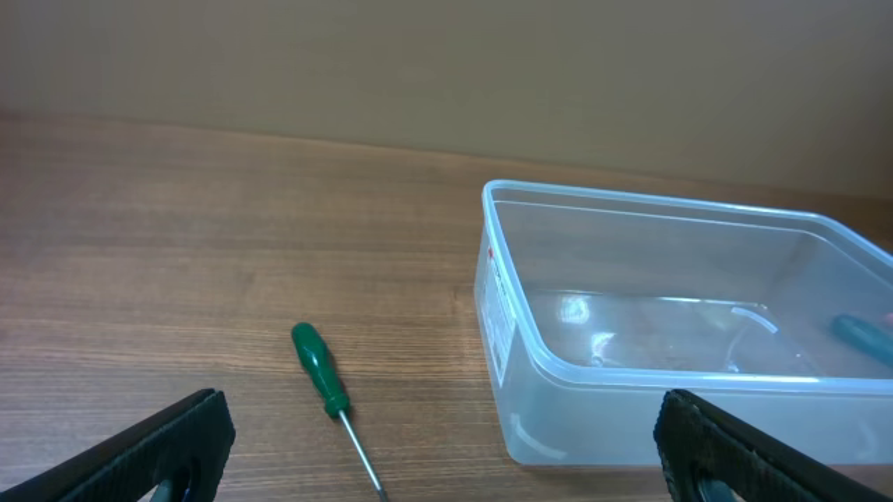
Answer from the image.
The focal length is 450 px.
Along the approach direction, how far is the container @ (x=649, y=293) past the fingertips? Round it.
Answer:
Approximately 0.27 m.
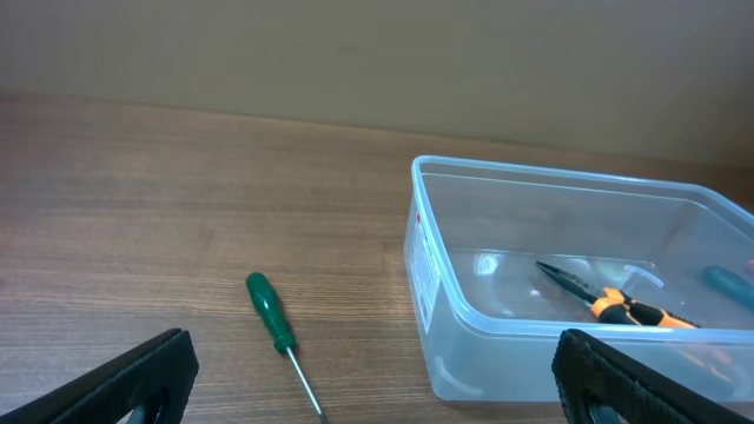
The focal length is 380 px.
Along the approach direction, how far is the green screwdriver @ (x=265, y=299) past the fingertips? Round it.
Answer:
Approximately 0.16 m.
